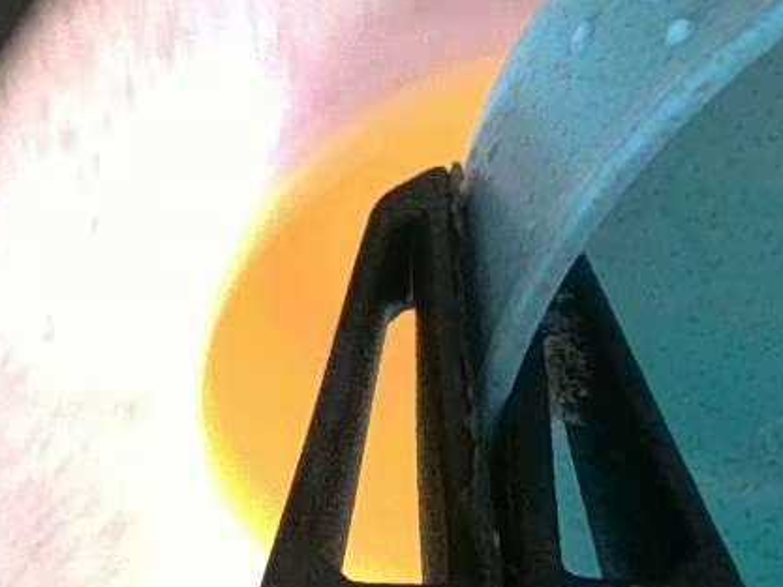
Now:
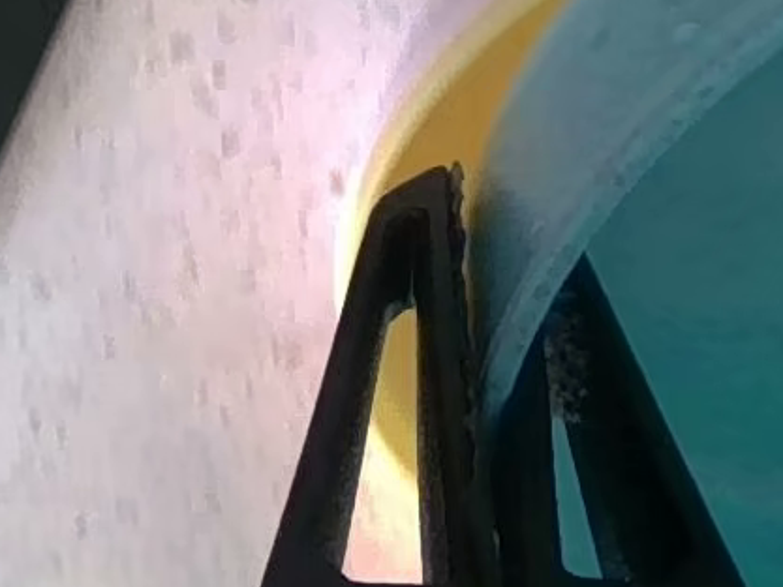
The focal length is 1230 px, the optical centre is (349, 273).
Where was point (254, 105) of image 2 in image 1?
[124, 193]
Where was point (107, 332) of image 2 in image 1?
out of view
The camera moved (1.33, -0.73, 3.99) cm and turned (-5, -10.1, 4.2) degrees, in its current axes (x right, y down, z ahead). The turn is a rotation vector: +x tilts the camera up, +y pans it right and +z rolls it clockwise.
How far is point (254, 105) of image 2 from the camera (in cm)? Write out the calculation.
Same point in image 1: (124, 193)
Lens distortion: small
With the camera's turn undone = (124, 193) rotated by (5, 10.1, -4.2) degrees = (333, 95)
Disparity in x = 333 - 254 = 79 px
Pixels from centre = 333 - 349 = -16 px
Depth = (focal length · move right - pixels from centre · move ahead) / disparity = (1230 · 1.33 - (-16) · 3.99) / 79 = (1635.9 - (-63.84)) / 79 = 1699.74 / 79 = 21.5 cm
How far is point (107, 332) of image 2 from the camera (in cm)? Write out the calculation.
Same point in image 1: out of view, so can't triangulate
Depth ≈ 23.9 cm
